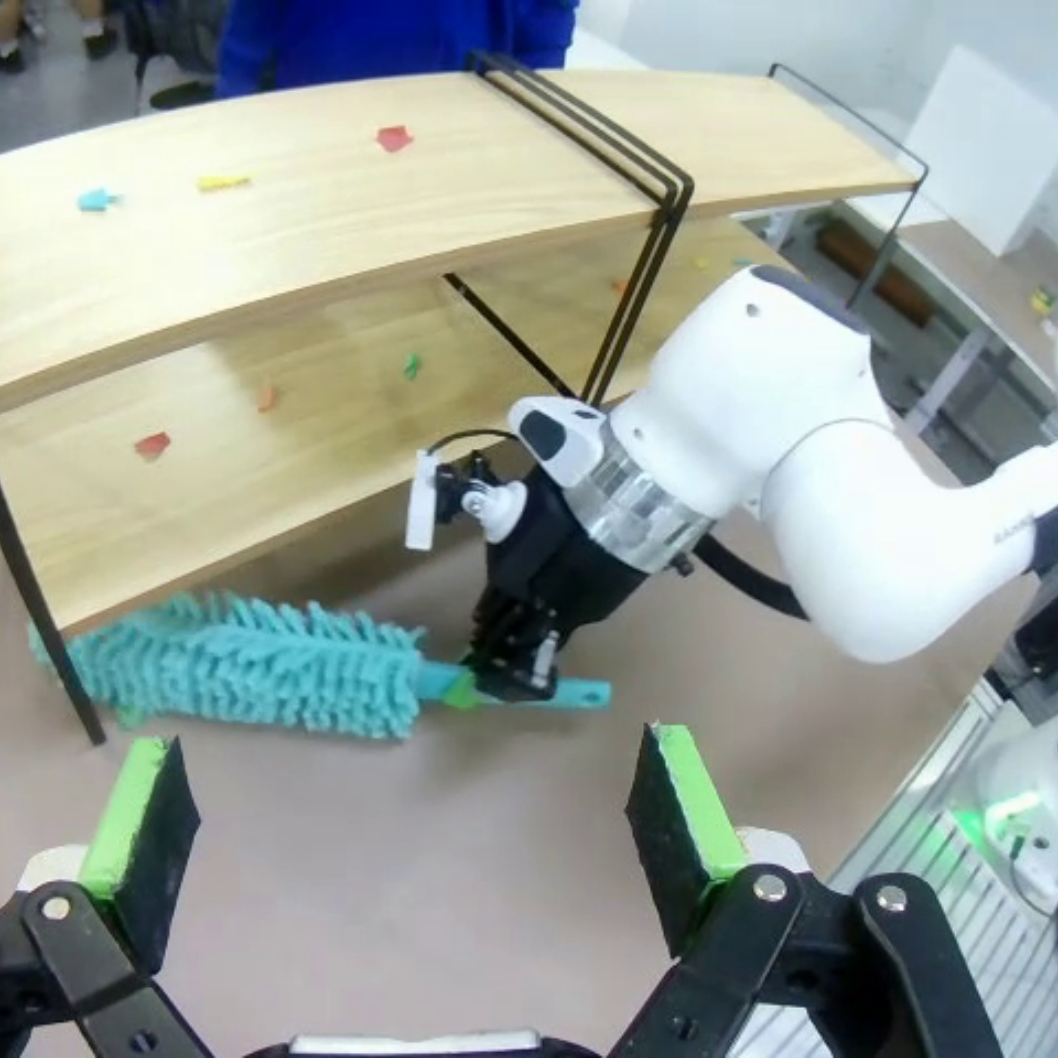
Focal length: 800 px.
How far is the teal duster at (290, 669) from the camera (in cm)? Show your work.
Real size ≈ 8.6 cm
Opposite edges: (287, 726), (294, 607)
Apparent size = √((294 − 287)² + (726 − 607)²) = 119 px
Distance = focal length × real size / apparent size = 800 × 8.6 / 119 = 57.8 cm
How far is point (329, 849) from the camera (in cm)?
53.2
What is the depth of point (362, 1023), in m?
0.463
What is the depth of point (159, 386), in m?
0.540
